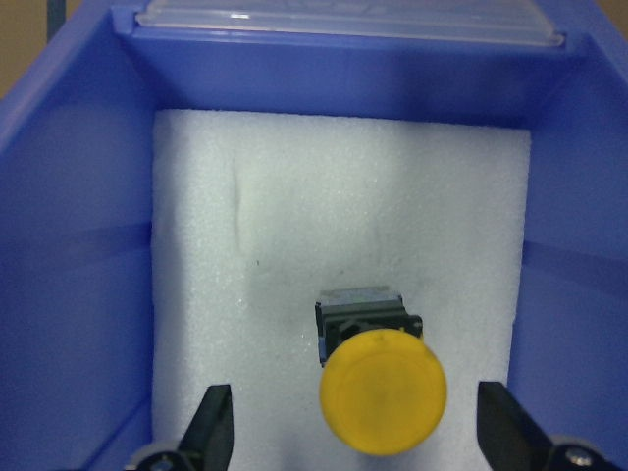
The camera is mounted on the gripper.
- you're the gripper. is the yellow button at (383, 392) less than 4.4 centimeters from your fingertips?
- yes
